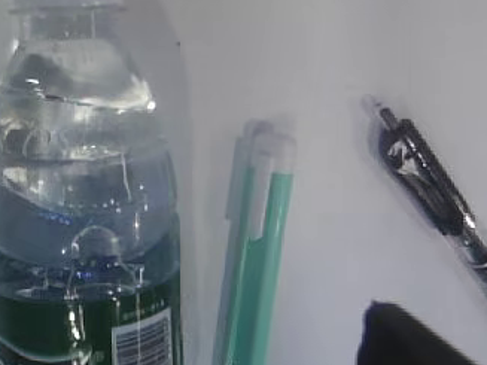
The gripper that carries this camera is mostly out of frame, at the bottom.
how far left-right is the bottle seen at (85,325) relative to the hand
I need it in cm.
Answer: left by 1.9 centimetres
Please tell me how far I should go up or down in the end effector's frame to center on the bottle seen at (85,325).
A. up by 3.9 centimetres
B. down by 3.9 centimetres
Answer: B. down by 3.9 centimetres
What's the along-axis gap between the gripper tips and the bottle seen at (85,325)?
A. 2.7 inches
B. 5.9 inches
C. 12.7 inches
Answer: A. 2.7 inches
